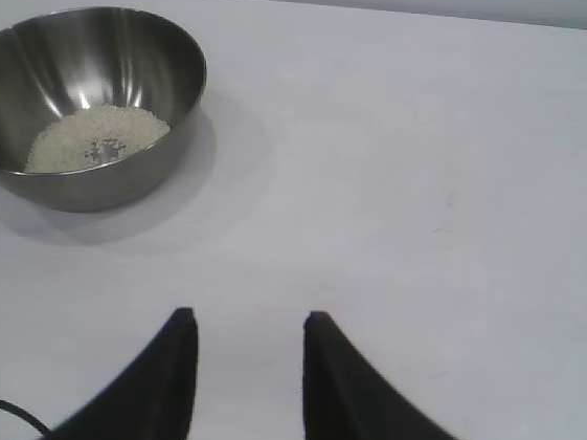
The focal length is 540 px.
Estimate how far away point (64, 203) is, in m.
0.402
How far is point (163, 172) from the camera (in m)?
0.422
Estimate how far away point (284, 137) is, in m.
0.488
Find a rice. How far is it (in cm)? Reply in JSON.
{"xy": [99, 135], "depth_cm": 49.1}
